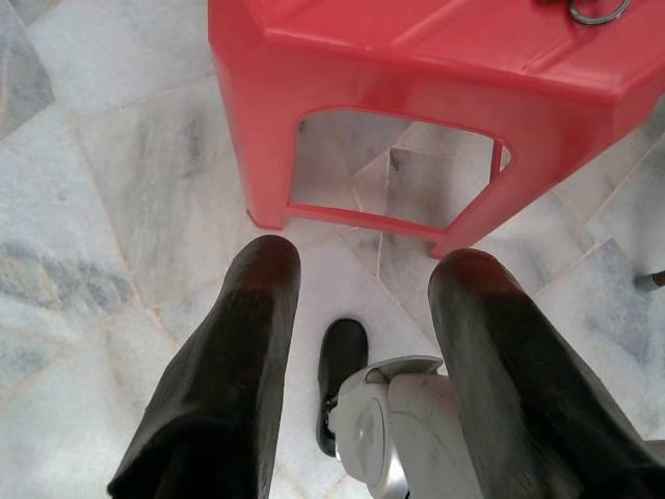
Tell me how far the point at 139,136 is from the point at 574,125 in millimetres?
621

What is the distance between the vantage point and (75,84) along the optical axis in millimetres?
675

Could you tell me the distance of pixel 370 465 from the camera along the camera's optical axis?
0.285m

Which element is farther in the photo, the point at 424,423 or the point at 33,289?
the point at 33,289

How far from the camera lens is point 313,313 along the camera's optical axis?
64.7 centimetres

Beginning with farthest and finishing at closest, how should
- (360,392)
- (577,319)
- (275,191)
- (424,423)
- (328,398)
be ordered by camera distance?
(577,319)
(328,398)
(275,191)
(360,392)
(424,423)

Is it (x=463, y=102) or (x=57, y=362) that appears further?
(x=57, y=362)

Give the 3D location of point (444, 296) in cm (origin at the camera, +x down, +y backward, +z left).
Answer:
(1.0, -9.3, -2.5)

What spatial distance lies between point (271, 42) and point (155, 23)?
1.938 ft

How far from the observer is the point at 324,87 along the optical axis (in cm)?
23.9

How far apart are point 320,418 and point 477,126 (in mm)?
498

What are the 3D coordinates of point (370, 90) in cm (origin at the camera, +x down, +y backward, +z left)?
(-8.9, -23.6, -2.1)

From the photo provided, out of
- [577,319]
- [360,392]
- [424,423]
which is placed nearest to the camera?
[424,423]

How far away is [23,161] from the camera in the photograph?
0.660m

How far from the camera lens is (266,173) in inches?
15.37

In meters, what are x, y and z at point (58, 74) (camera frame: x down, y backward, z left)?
(-0.282, -0.677, 0.435)

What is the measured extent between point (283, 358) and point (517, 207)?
0.359 m

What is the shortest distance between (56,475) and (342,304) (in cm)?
47.9

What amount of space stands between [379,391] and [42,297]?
0.582m

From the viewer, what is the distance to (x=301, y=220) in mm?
659

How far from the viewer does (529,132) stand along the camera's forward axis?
0.257 metres

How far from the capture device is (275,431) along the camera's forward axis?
0.265ft

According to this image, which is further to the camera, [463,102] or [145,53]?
[145,53]
